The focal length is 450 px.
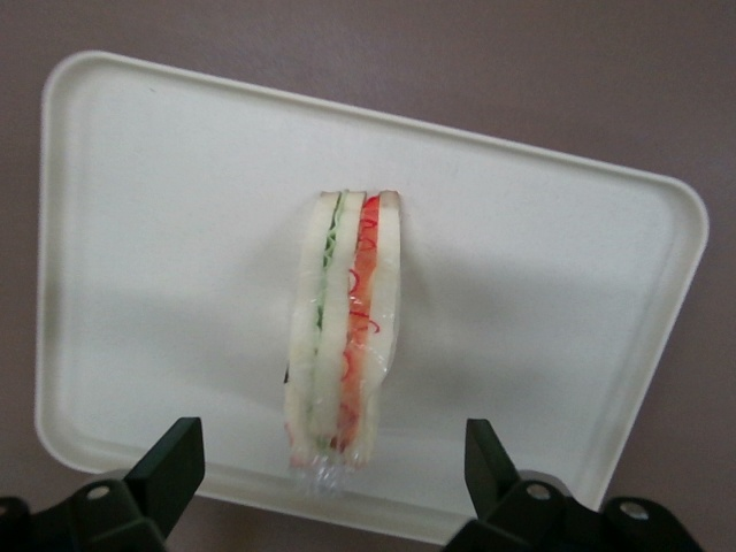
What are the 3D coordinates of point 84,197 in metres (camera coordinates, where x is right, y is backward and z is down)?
(-0.174, -0.268, -0.051)

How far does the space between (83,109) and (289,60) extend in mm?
123

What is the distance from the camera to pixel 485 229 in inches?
10.36

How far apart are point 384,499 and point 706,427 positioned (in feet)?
0.714

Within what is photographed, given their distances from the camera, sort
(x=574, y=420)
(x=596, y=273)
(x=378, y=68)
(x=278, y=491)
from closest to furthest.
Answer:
(x=378, y=68)
(x=596, y=273)
(x=574, y=420)
(x=278, y=491)

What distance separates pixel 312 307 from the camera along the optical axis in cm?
21.5

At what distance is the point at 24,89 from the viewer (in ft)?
0.840

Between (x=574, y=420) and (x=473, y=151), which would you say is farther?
(x=574, y=420)

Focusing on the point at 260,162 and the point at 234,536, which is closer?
the point at 260,162

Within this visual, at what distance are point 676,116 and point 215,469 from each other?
36.2 centimetres

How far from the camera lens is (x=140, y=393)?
11.77 inches

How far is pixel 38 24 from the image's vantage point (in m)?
0.248

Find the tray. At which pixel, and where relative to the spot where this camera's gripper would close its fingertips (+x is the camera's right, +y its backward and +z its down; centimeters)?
[150,207], offset (-12.2, -10.5, -9.7)

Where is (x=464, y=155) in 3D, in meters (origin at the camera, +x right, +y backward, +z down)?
(0.053, -0.254, -0.072)

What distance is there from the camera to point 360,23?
0.240m

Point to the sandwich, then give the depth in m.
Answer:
(343,351), 0.202 m

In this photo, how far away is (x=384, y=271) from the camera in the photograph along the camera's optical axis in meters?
0.224

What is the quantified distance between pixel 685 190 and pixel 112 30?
1.091ft

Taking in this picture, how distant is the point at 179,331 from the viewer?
0.287 meters
